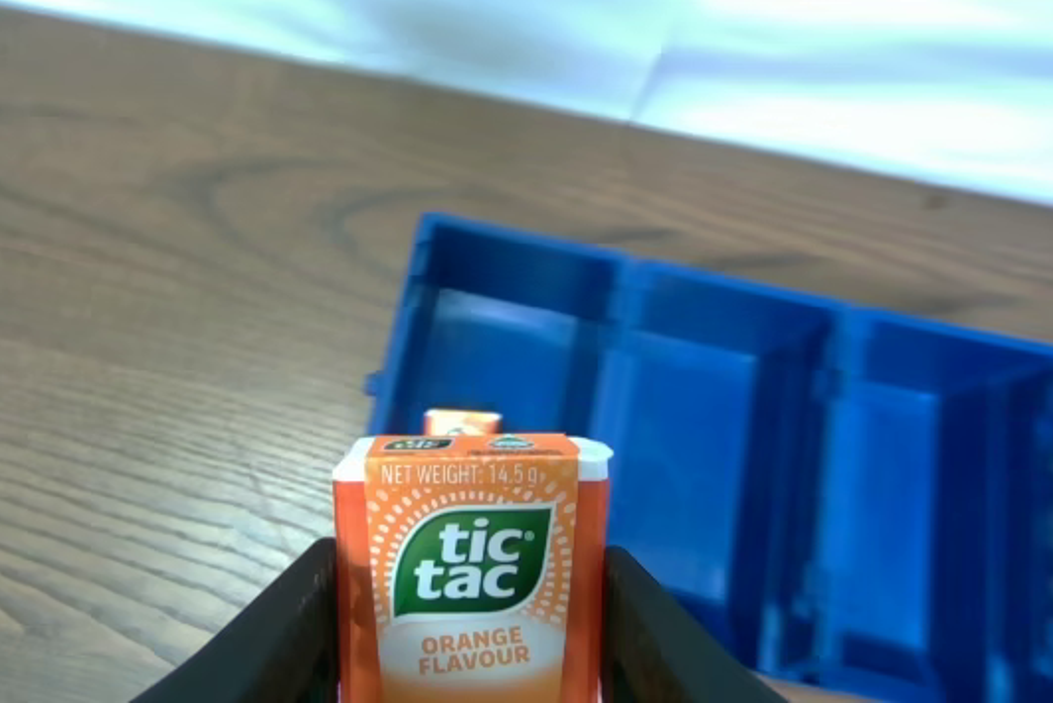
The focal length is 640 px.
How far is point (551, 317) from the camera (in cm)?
35.7
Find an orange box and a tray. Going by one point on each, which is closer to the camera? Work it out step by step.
Orange box: at (468, 511), depth ~ 7.7 cm
Tray: at (842, 436), depth ~ 26.9 cm
Depths: 7.7 < 26.9
Closer: orange box
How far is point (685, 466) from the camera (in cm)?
34.0
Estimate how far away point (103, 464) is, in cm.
34.1
